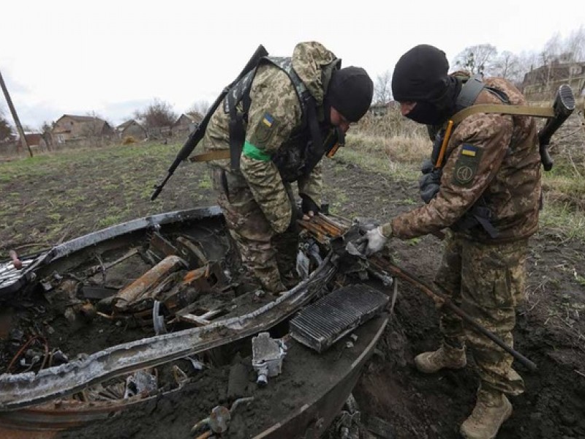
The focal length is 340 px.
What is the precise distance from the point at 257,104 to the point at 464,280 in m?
1.90

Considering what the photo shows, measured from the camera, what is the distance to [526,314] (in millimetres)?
2914

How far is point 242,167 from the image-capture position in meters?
2.48

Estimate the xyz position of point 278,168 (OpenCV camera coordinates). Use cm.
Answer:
(-12, -42, 286)

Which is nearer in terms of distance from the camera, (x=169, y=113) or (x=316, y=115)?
(x=316, y=115)

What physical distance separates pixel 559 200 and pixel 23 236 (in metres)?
8.74

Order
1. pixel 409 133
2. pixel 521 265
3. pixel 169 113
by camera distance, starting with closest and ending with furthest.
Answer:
pixel 521 265, pixel 409 133, pixel 169 113

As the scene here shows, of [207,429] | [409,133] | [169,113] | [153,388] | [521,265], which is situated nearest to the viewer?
[207,429]

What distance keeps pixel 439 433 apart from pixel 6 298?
321cm

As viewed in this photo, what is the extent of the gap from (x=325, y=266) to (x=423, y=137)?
29.1 ft

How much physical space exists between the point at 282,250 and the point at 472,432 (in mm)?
2032

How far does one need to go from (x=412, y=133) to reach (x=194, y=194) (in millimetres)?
7069

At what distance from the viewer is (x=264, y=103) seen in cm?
238

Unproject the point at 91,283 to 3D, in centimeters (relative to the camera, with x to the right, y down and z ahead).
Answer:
(-170, 54, 290)

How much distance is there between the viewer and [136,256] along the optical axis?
342cm

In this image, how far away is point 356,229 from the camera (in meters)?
2.38

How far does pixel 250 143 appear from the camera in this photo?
241 cm

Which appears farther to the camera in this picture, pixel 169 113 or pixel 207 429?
pixel 169 113

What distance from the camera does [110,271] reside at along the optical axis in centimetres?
325

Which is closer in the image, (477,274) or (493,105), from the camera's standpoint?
(493,105)

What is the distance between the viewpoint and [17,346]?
2.34 meters

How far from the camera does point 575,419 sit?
239cm

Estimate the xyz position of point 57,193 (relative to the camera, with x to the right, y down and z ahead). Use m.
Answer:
(-6.33, -0.70, 9.23)
